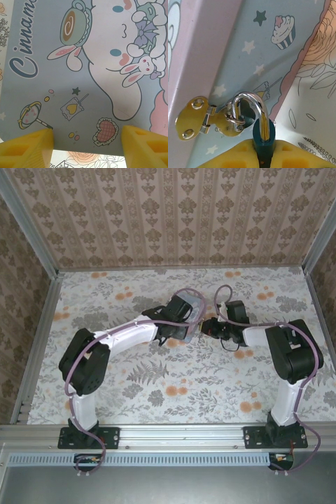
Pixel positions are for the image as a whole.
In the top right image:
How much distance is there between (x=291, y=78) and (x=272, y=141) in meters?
0.050

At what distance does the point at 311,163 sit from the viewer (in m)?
0.065

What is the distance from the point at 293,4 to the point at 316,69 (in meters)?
0.041

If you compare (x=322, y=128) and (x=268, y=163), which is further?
(x=322, y=128)

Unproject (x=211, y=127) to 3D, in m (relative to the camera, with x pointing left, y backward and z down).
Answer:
(0.020, -0.084, 0.021)

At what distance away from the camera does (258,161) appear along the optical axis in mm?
69

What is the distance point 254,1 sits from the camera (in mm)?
69

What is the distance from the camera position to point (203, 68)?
68 mm

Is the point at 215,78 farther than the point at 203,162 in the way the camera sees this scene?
No

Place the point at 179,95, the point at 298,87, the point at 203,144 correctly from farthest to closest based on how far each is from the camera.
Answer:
the point at 298,87, the point at 203,144, the point at 179,95

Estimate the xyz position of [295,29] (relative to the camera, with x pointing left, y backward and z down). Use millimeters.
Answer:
(-24, -91, -30)

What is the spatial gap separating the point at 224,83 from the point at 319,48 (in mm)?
64

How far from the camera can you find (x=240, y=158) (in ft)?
0.237

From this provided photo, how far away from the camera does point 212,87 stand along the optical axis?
0.072 m

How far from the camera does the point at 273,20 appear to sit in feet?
0.263

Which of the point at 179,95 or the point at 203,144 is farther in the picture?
the point at 203,144

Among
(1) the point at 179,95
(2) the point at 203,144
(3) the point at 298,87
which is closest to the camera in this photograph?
(1) the point at 179,95

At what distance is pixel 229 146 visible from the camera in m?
0.101

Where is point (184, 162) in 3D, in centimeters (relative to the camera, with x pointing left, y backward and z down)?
(3.3, -8.2, 3.8)

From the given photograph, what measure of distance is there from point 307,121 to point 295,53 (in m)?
0.043

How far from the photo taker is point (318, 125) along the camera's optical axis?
0.322ft

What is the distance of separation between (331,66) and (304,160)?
5.6 cm

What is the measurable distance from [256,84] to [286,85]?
1.21 inches
